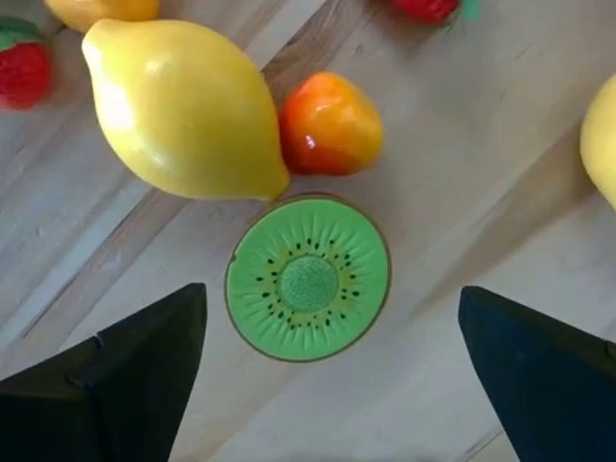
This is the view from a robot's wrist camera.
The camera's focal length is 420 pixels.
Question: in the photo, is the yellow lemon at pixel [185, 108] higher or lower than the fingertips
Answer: The yellow lemon at pixel [185, 108] is higher in the photo.

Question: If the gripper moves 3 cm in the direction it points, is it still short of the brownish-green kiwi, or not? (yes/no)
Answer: no

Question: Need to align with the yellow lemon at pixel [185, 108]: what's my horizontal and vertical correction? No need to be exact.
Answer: 4 cm left and 5 cm up should do it.

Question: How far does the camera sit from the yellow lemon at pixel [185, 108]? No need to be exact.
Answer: Looks like 10 cm.

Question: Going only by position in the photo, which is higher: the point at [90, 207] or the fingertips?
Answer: In the photo, the point at [90, 207] appears higher than the fingertips.

